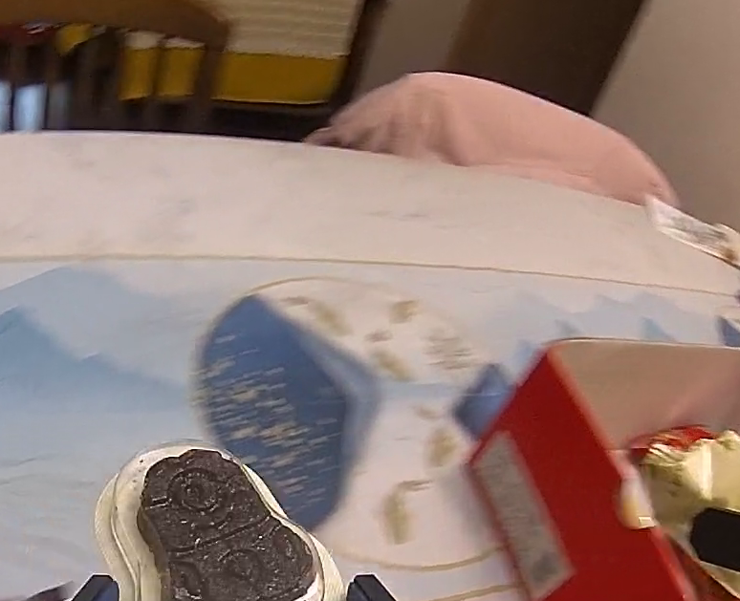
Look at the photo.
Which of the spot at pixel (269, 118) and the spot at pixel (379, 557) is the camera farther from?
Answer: the spot at pixel (269, 118)
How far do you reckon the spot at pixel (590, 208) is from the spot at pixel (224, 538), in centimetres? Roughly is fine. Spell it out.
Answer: seventy-nine centimetres
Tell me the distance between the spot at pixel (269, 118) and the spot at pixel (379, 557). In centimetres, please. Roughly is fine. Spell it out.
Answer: one hundred ninety-six centimetres
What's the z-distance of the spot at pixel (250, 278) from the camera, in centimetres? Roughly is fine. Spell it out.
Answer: fifty-two centimetres
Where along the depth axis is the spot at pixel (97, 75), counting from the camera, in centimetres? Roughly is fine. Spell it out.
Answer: one hundred ninety-three centimetres
